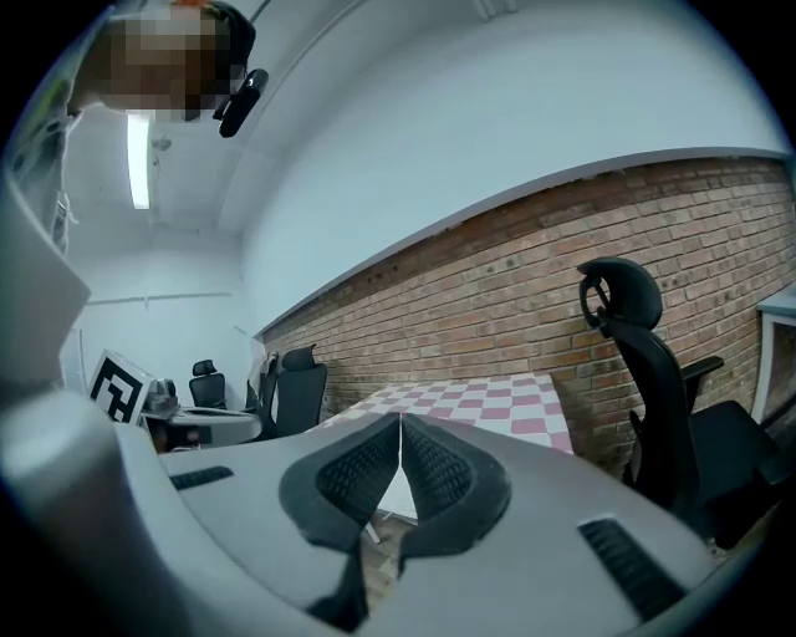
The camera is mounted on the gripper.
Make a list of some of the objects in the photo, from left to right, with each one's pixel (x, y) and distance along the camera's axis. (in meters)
- black office chair: [301, 381]; 1.156 m
- checkered tablecloth: [526, 407]; 0.441 m

